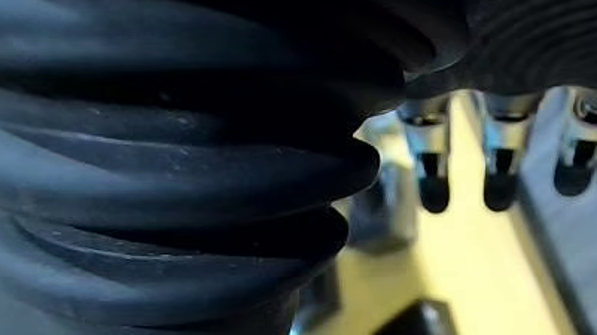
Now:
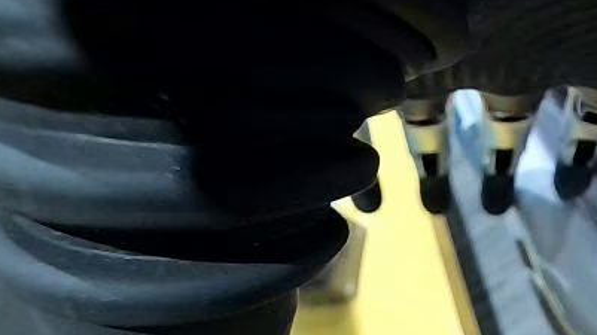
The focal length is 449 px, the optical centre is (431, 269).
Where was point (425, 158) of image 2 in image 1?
on the gripper
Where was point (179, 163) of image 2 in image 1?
on the gripper
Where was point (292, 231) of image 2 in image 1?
on the gripper
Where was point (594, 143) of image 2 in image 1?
on the gripper
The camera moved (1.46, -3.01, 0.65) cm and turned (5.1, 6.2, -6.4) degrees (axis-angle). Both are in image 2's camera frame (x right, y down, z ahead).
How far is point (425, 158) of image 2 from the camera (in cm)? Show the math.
In image 1: it moves with the camera, so can't triangulate
Depth ≈ 13.8 cm
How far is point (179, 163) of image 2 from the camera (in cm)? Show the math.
In image 1: it moves with the camera, so can't triangulate
Depth ≈ 4.7 cm
